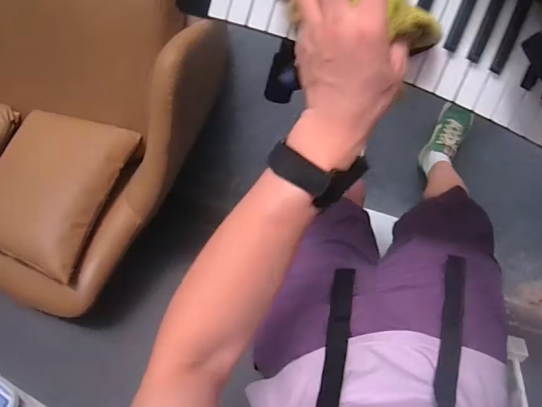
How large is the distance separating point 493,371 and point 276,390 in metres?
0.300

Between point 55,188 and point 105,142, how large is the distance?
19.0 centimetres

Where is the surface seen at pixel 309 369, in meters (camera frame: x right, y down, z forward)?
(0.049, 0.228, 0.506)

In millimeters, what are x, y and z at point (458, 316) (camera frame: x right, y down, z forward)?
(262, 161, 494)

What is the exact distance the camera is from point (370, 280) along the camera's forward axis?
0.582 m

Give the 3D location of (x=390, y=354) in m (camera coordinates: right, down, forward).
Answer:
(0.151, 0.194, 0.462)

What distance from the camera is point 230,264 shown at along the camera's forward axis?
0.317 m

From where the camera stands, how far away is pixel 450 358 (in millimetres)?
440

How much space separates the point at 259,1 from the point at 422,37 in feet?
0.554

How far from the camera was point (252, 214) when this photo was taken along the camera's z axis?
1.048ft

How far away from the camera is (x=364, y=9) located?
27.6cm

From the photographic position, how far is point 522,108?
343 millimetres

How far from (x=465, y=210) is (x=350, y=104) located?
52.8 cm

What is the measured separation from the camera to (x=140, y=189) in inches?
37.04

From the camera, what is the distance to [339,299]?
1.847 feet

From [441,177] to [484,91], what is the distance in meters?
0.745

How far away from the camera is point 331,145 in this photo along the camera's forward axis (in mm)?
309
